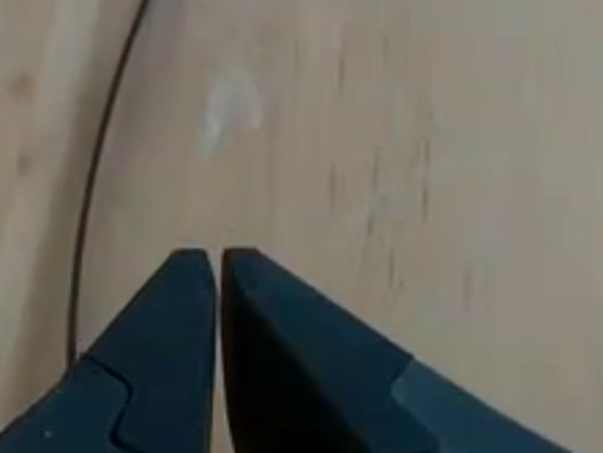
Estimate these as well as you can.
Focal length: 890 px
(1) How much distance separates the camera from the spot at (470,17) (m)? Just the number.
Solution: 0.200
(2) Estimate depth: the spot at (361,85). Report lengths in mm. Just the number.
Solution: 184
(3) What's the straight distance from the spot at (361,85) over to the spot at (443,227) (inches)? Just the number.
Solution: 1.3
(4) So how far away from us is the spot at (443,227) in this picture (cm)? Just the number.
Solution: 17.8
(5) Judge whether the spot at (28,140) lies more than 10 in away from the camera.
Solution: no
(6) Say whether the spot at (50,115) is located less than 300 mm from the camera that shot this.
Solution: yes
